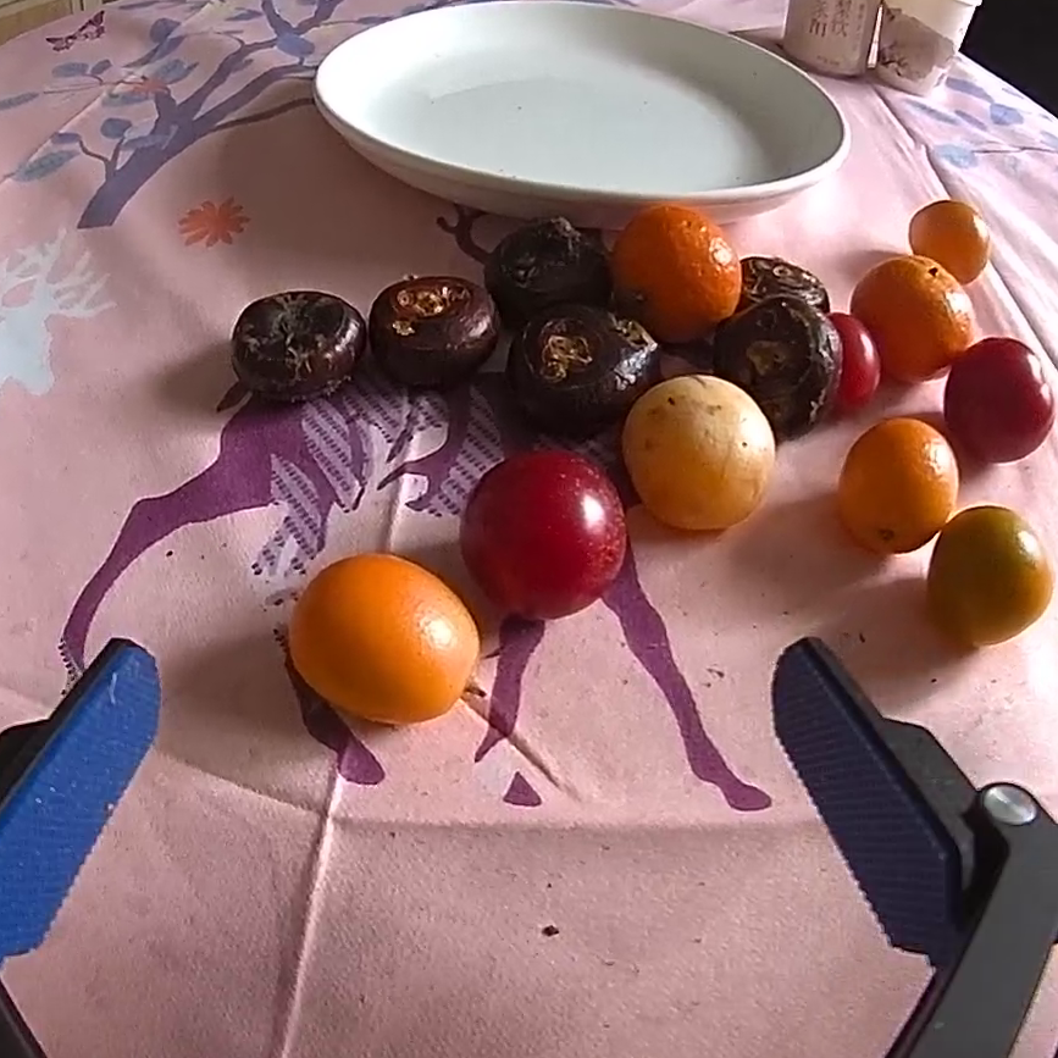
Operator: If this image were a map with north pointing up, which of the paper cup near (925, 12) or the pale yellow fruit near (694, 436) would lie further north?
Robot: The paper cup
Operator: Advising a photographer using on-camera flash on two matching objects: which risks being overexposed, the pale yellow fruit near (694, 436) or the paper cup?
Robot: The pale yellow fruit
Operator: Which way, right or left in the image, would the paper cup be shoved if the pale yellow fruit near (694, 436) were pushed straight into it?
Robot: Right
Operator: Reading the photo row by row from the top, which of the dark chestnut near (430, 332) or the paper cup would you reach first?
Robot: The paper cup
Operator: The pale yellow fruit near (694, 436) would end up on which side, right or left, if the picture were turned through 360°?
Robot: Right
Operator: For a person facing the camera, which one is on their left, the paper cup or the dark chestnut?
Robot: The paper cup
